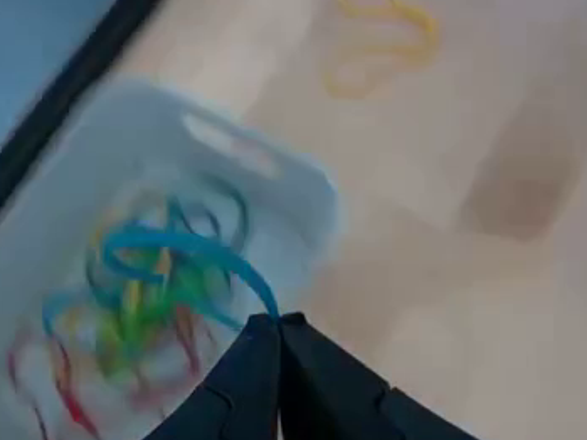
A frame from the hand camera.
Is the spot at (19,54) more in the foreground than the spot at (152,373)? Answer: No.
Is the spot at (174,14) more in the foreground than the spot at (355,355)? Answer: No.
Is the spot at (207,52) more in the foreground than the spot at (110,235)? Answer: No.
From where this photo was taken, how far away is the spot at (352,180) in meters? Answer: Approximately 0.339m.
